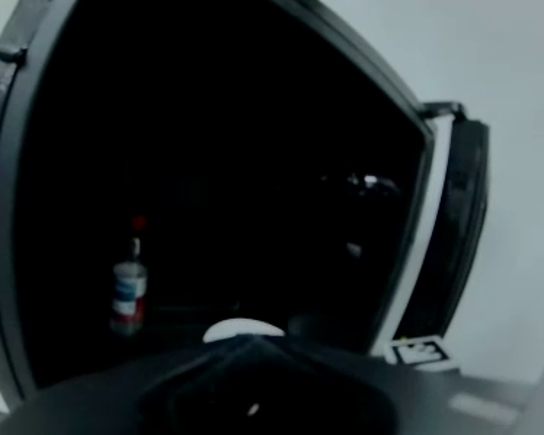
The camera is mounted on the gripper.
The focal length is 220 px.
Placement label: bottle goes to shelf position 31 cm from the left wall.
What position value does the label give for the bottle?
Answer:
The label gives 31 cm from the left wall.
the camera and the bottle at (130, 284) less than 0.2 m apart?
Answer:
No.
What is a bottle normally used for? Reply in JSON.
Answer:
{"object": "bottle", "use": "holding liquids"}
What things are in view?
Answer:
A bottle with a red top inside a dark cabinet-like space, an open door, a white rounded object, a black-and-white marker and part of the dark gripper are in view.
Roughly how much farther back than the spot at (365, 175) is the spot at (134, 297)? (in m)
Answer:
0.066 m.
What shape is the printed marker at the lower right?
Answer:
Roughly square
